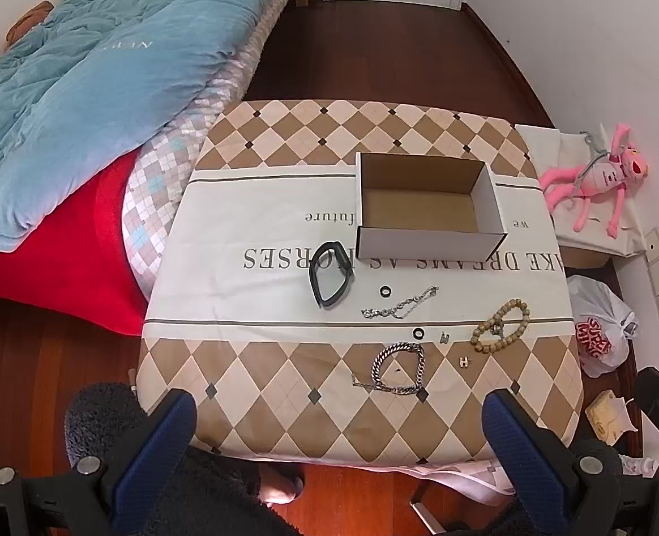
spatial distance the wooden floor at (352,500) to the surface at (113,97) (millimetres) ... 916
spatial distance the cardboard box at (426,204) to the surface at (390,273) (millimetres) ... 122
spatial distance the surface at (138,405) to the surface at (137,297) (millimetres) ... 234
